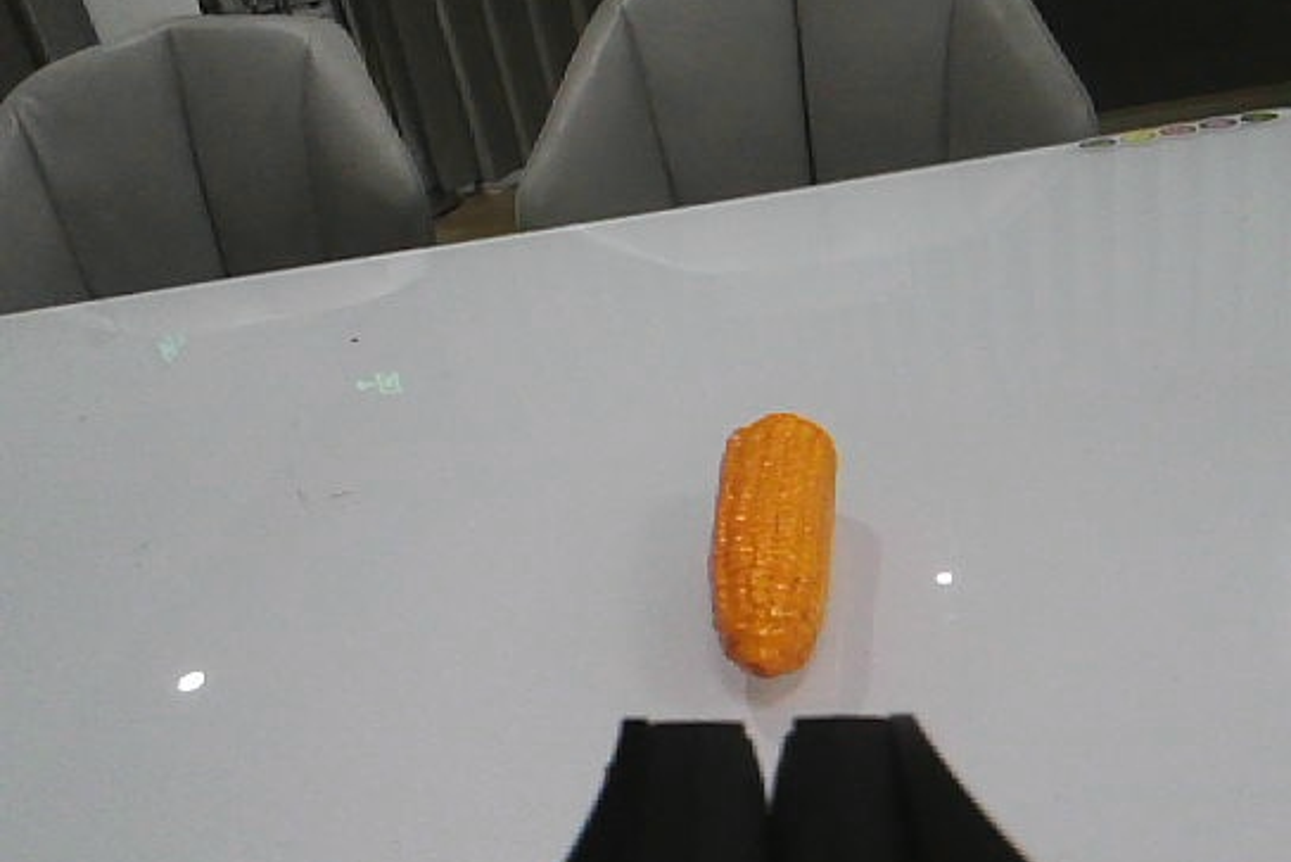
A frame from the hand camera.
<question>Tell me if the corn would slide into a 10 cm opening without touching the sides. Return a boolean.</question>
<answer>True</answer>
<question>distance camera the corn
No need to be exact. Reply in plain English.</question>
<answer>Approximately 40 cm.</answer>
